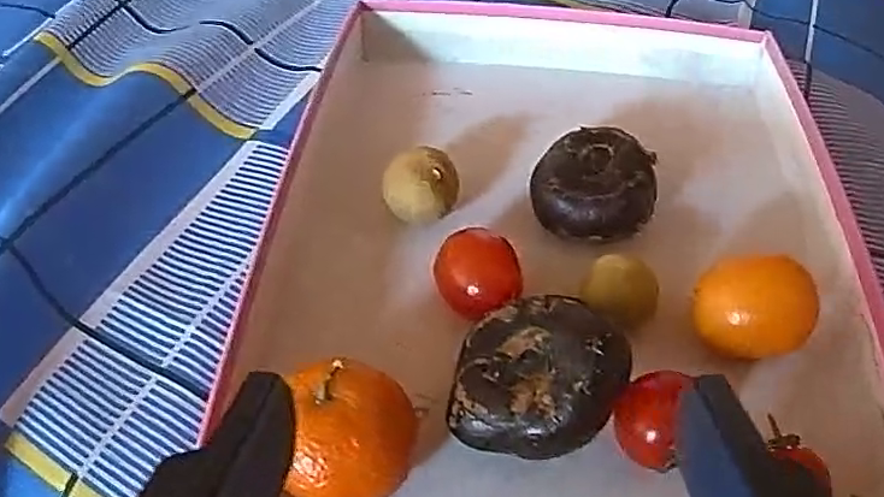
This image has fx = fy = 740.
the large dark fruit @ (538, 376) how wide
(Unit: mm) Format: JSON -> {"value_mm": 45}
Seen from the camera, which is farther off, the large dark fruit @ (538, 376) or the pink-rimmed tray @ (750, 194)? Format: JSON -> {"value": "pink-rimmed tray"}
Guess how far the stemmed orange @ (349, 436) is from the lens. (Unit: mm) Format: JSON -> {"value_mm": 163}
depth of the red tomato @ (653, 418)
(Unit: mm) Format: JSON -> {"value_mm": 181}
